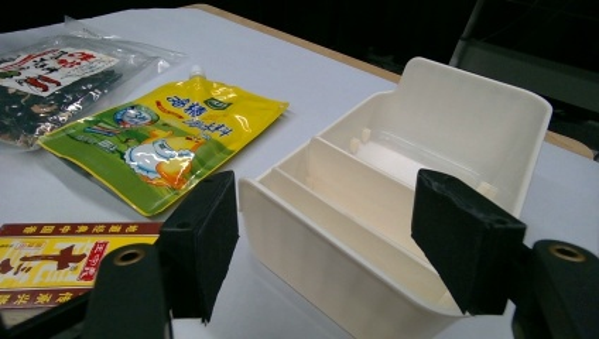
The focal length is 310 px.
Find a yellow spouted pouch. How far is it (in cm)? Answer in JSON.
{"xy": [153, 144], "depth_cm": 27.9}
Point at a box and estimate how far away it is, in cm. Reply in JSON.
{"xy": [457, 123], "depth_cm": 30.1}
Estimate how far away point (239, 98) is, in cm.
37.4
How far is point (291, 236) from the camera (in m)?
0.160
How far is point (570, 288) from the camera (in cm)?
5.4
